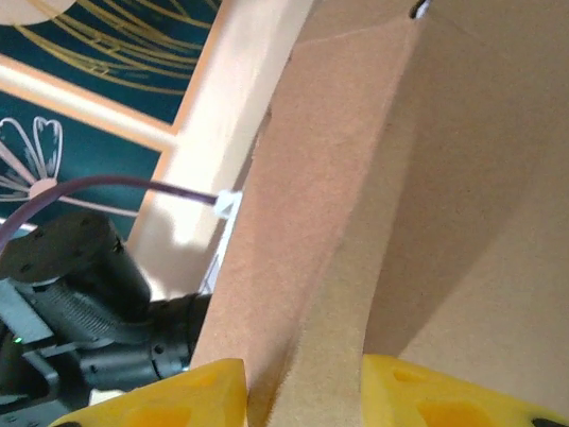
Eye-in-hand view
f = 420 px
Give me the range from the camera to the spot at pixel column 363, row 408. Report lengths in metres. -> 0.089 m
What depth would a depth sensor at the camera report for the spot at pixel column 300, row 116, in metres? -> 0.099 m
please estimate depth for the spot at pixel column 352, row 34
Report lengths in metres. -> 0.091 m
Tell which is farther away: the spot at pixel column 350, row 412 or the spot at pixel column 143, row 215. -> the spot at pixel column 143, row 215
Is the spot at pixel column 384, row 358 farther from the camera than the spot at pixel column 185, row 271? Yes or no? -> no
